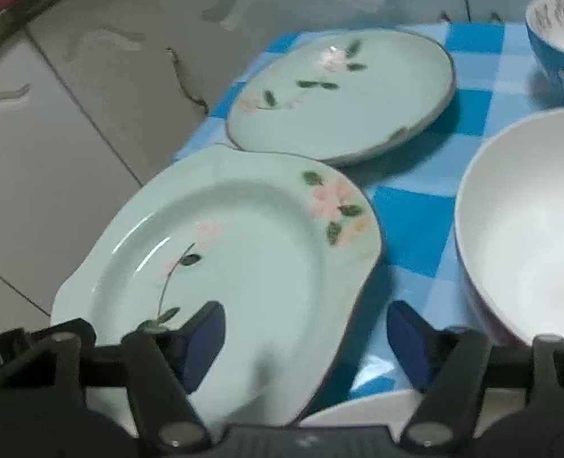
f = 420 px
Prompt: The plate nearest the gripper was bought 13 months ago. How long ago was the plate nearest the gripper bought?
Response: It was bought 13 months ago.

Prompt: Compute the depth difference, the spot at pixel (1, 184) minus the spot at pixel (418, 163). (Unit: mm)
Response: 431 mm

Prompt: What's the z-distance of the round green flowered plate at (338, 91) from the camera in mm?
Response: 305 mm

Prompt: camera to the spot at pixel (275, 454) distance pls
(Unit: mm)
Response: 52 mm

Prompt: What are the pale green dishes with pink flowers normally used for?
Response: They are normally used for serving or eating food.

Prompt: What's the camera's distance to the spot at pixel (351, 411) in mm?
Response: 136 mm

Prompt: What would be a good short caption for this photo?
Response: A gripper's view of floral plates and bowls on a checked tablecloth.

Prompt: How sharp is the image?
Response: Slightly soft and blurry

